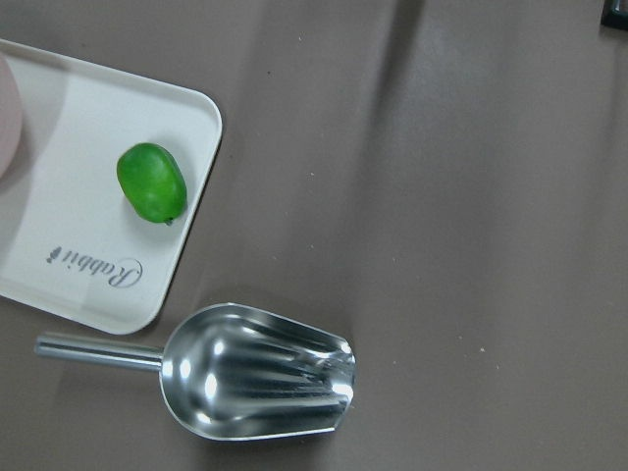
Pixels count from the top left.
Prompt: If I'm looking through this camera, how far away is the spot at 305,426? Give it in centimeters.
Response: 35.0

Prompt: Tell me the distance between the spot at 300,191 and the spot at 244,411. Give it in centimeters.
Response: 18.5

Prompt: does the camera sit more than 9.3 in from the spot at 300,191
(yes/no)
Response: yes

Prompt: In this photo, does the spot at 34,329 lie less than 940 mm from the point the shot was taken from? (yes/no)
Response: yes

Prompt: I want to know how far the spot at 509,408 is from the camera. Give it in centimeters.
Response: 35.6

